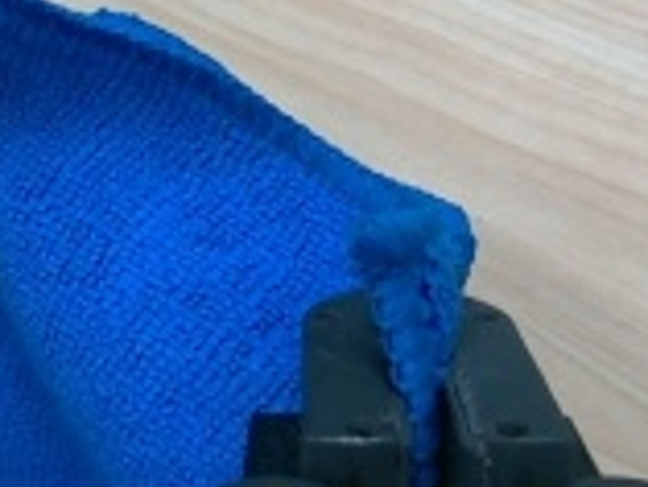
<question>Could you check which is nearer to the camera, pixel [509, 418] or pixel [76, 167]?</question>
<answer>Pixel [509, 418]</answer>
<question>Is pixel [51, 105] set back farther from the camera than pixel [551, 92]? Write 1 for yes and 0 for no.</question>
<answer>0</answer>
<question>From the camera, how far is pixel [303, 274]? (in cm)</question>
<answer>10.9 cm</answer>
